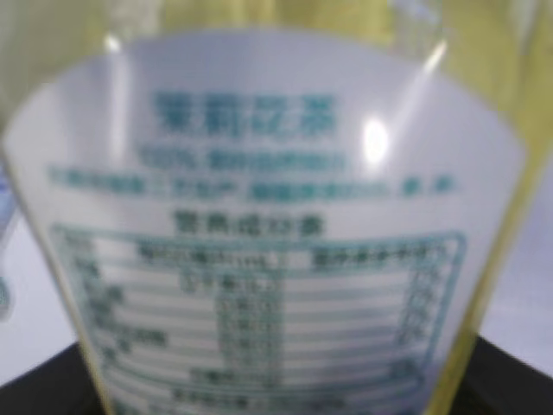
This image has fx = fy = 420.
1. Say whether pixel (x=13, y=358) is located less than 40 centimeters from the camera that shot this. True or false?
true
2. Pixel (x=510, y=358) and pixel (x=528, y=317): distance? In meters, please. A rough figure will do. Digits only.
0.14
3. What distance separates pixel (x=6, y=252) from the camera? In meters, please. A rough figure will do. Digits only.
0.20
